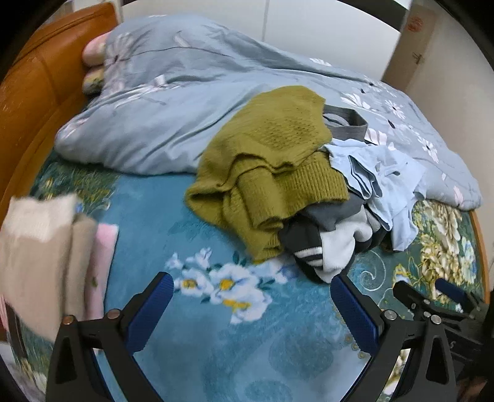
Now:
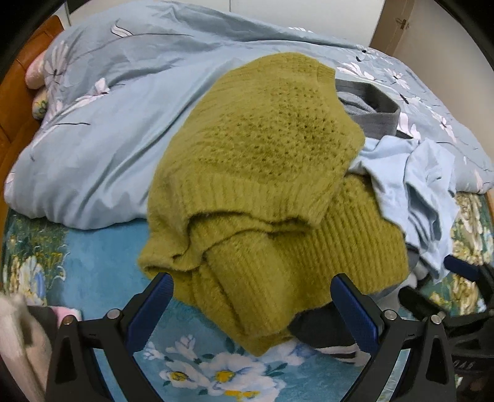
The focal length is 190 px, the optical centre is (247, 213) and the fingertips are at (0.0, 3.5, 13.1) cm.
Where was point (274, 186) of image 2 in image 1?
[278, 152]
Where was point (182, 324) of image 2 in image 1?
[204, 241]
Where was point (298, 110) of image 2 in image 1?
[296, 119]
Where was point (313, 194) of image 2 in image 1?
[296, 154]
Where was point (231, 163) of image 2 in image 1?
[259, 137]
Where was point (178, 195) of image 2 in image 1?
[231, 146]
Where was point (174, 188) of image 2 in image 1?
[228, 144]
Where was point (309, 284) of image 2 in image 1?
[291, 196]
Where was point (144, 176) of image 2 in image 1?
[199, 145]
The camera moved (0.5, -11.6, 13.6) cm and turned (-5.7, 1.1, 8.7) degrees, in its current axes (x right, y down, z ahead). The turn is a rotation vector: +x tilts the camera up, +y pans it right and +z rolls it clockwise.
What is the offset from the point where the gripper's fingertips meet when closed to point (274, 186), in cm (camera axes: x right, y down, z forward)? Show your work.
Match in image 1: (278, 152)
Lens distortion: too large to triangulate
Estimated depth ≈ 15.5 cm
Right of the camera = (x − centre x) × depth ÷ focal length = (274 − 247) × 15.5 ÷ 190 = 2.2 cm
Down from the camera = (y − centre y) × depth ÷ focal length = (186 − 213) × 15.5 ÷ 190 = -2.2 cm
From the fingertips = (right, down, depth) − fingertips = (2.2, -2.2, 15.5) − (0.0, 3.5, 13.1) = (2.2, -5.7, 2.4) cm
Between the fingers? no
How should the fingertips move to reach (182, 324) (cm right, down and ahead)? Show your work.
Match in image 1: (204, 241)
Lens distortion: too large to triangulate
Estimated depth ≈ 20.1 cm
Right of the camera ≈ -8.3 cm
Down from the camera ≈ 14.0 cm
From the fingertips = (right, down, depth) − fingertips = (-8.3, 14.0, 20.1) − (0.0, 3.5, 13.1) = (-8.3, 10.5, 7.0) cm
Between the fingers? no
